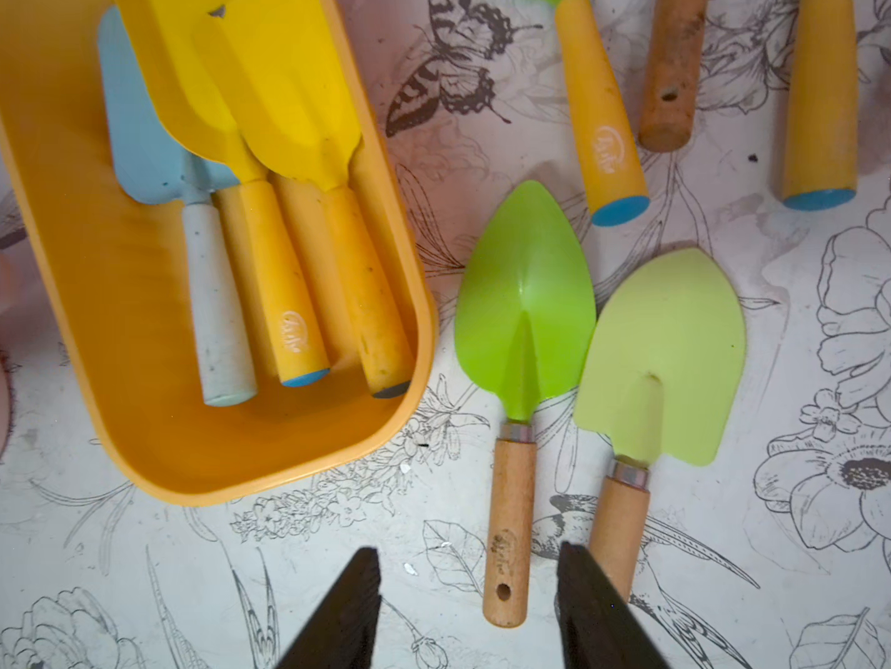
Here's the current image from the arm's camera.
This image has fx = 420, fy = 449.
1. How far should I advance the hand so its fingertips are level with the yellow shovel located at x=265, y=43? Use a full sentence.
Projected onto the approach axis, the distance from the fingertips to the yellow shovel located at x=265, y=43 comes to 18 cm.
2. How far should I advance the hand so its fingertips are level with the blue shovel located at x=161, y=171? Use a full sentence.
Projected onto the approach axis, the distance from the fingertips to the blue shovel located at x=161, y=171 comes to 18 cm.
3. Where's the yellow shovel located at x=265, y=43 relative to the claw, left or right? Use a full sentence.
The yellow shovel located at x=265, y=43 lies to the gripper's left.
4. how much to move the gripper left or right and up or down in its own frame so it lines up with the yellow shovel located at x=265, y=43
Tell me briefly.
Move 10 cm left and 11 cm up.
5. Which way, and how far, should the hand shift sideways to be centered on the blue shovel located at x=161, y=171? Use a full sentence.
Laterally, the blue shovel located at x=161, y=171 lies away from the gripper tips by 17 cm left.
